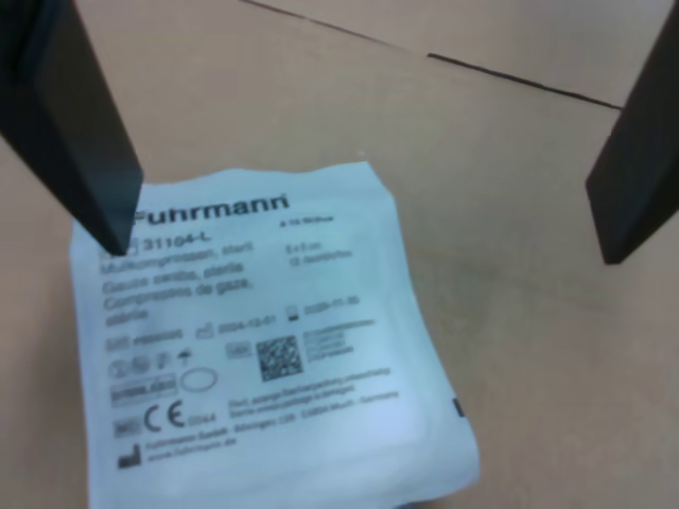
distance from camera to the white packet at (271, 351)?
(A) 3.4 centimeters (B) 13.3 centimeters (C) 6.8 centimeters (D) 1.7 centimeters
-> (B)
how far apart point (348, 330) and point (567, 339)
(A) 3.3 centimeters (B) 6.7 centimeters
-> (B)
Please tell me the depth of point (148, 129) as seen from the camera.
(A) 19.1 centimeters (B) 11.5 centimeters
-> (A)
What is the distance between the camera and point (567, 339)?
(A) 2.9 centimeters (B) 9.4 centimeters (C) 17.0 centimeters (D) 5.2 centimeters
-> (C)
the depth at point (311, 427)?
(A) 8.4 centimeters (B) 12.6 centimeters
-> (B)
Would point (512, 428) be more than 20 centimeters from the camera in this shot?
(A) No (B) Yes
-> (A)
